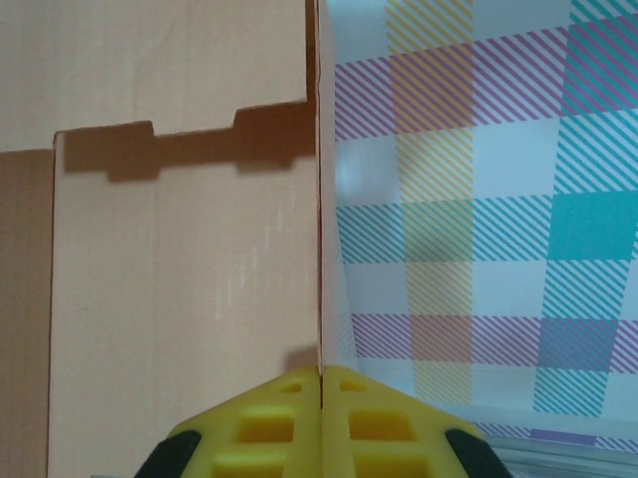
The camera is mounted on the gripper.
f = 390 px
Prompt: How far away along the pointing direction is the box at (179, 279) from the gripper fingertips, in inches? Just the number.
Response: 1.8

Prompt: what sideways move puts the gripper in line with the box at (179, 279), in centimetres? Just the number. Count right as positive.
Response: -4.7

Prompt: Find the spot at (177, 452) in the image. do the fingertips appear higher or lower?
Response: higher

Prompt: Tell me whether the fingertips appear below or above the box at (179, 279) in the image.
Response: below

